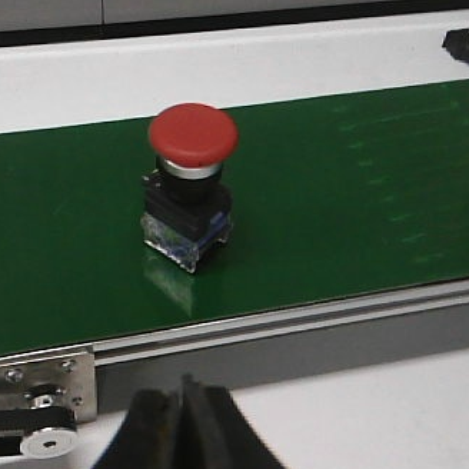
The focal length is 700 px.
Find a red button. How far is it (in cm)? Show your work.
Pixel: (193, 135)
Edges: (149, 135), (238, 135)
Size in pixels = 238 - 149 = 89 px
Real size ≈ 3.8 cm
Depth = focal length * real size / size in pixels = 700 * 3.8 / 89 = 29.9 cm
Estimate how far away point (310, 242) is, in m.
0.361
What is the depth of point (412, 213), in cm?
37.6
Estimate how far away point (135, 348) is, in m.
0.329
